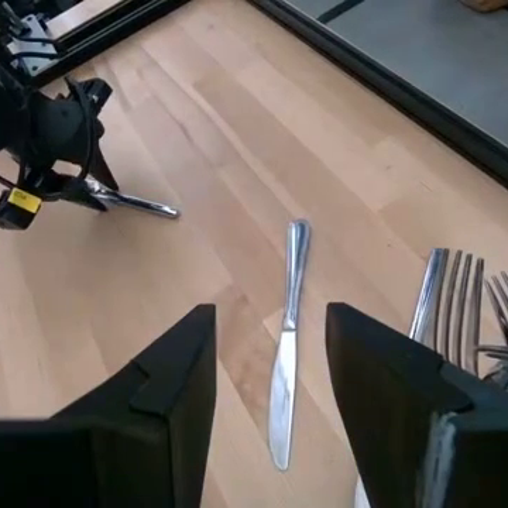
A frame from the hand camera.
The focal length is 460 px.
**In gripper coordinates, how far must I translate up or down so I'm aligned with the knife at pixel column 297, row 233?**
It's 79 millimetres down.

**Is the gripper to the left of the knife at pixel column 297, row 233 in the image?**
Yes

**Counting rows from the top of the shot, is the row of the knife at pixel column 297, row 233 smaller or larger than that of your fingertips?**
The row number is smaller for the knife at pixel column 297, row 233.

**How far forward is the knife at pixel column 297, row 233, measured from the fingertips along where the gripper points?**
About 309 millimetres, forward only.

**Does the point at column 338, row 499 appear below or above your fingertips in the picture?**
In the picture, the point at column 338, row 499 is below the fingertips.

